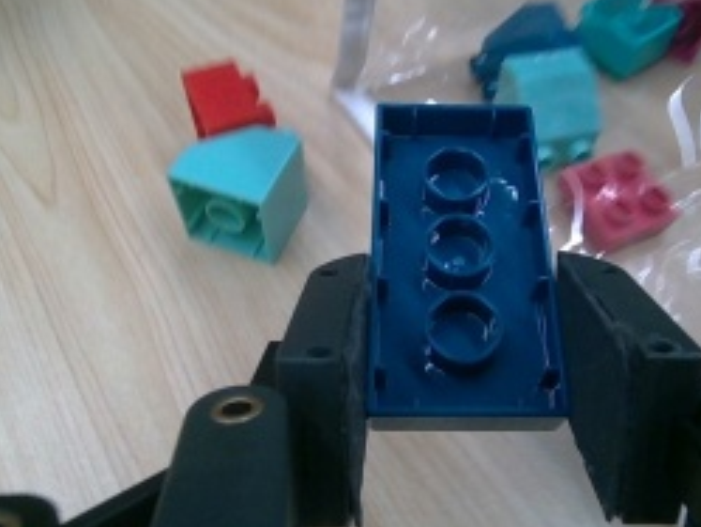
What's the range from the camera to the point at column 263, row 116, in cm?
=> The camera is 20.4 cm from the point at column 263, row 116.
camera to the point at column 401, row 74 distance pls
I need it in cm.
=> Its depth is about 26.1 cm.
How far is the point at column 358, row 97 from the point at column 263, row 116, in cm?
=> Roughly 5.7 cm.
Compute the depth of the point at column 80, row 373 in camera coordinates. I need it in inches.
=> 7.3 in or so.
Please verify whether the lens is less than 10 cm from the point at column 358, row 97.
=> No.
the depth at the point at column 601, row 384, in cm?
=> Somewhere near 7.8 cm.
